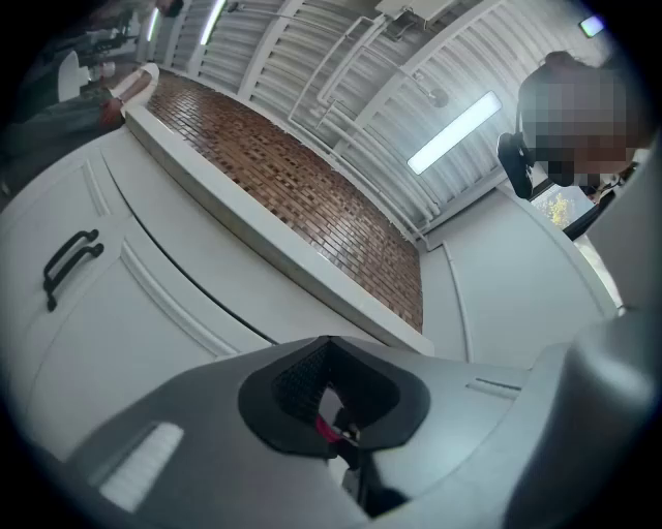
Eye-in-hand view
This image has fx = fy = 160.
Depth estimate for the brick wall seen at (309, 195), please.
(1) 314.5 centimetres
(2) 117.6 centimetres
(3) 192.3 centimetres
(2)
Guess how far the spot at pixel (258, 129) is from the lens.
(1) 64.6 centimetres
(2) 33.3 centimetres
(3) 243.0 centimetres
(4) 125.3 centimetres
(4)
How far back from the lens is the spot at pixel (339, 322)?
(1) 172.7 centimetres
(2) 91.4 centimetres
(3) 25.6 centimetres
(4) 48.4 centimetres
(3)
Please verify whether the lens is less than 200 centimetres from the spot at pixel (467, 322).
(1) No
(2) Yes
(2)
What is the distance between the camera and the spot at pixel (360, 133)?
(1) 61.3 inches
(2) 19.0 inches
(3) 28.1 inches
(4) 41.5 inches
(1)
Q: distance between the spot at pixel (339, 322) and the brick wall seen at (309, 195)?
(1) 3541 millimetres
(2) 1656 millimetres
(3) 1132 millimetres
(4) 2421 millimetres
(3)
